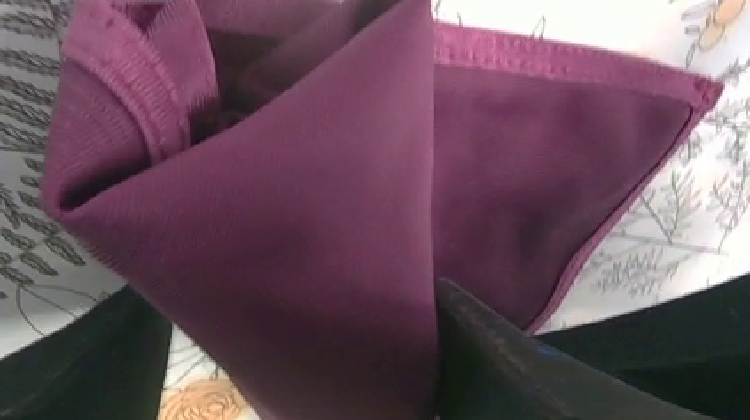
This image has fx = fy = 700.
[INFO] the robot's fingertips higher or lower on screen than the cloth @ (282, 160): Lower.
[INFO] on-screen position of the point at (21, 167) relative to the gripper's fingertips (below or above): Above.
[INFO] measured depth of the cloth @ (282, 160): 9.6 cm.
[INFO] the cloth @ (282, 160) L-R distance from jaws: Left by 0.1 cm.
